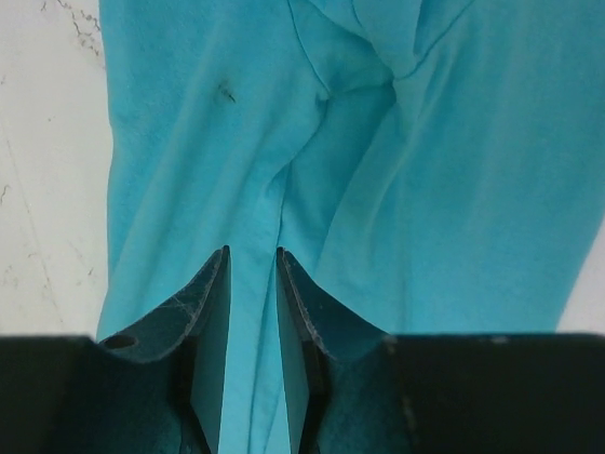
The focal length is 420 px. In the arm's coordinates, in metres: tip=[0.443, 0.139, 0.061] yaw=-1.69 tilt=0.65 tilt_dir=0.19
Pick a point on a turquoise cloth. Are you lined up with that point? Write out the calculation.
Turquoise cloth: pixel (380, 109)
Going straight down, the gripper lands at: (273, 226)
Gap right in the image ≈ 0.043 m
Gap up in the image ≈ 0.052 m
Image right, in the arm's axes = (cos(yaw), sin(yaw)) = (cos(-1.69), sin(-1.69)) = (-0.119, -0.993)
Image up, in the arm's axes = (-sin(yaw), cos(yaw)) = (0.993, -0.119)
Move = gap right · image right + gap up · image up = 0.043 · (-0.119, -0.993) + 0.052 · (0.993, -0.119) = (0.047, -0.049) m
New position = tip + move = (0.443, 0.139) + (0.047, -0.049) = (0.490, 0.090) m
Length of the move = √(0.047² + (-0.049)²) = 0.068 m
Lined up (within 0.02 m)? 0.068 ≥ 0.02, so no
